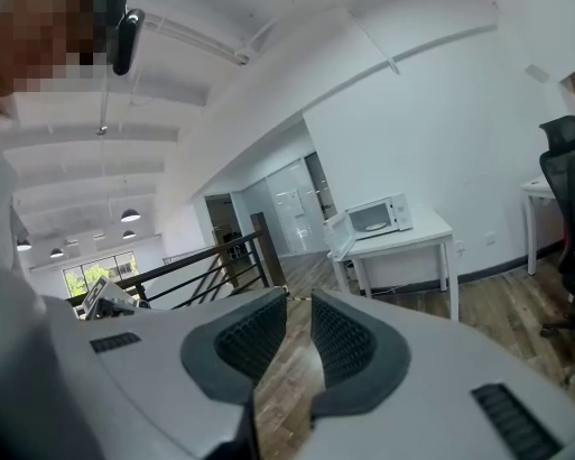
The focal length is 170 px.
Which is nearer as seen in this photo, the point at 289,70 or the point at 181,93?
the point at 289,70

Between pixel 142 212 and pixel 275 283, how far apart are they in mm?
5569

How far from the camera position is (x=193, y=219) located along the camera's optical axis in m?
4.153

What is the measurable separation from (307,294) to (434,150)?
7.581ft

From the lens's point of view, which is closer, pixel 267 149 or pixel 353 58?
pixel 353 58

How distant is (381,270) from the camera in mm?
1610

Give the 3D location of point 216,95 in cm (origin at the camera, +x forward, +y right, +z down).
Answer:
(232.4, -128.7, -228.9)

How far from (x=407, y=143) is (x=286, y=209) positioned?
3557mm

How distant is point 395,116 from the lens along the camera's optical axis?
112.1 cm

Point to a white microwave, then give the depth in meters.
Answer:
(378, 215), 1.171 meters

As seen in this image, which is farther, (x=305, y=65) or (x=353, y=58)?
(x=305, y=65)

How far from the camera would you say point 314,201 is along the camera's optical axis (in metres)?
3.957

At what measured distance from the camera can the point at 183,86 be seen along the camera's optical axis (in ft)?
6.681

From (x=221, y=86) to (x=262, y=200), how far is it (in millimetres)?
3127

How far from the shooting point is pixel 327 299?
0.096m

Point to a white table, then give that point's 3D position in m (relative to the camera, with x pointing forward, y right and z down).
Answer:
(414, 242), at (0.862, 0.749, 0.095)

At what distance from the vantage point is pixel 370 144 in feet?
4.354

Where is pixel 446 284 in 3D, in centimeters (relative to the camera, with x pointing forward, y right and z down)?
(121.2, 148.7, 56.9)

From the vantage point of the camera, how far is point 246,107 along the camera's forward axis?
201.5 cm
